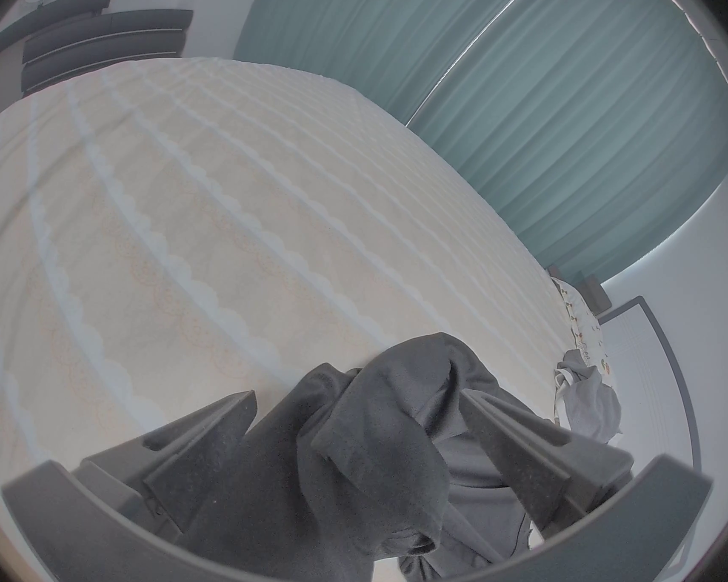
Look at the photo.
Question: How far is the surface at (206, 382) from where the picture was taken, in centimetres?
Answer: Approximately 10.8 cm.

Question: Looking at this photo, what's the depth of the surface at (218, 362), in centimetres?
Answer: Approximately 11.7 cm.

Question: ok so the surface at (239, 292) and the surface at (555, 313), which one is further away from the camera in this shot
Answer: The surface at (555, 313).

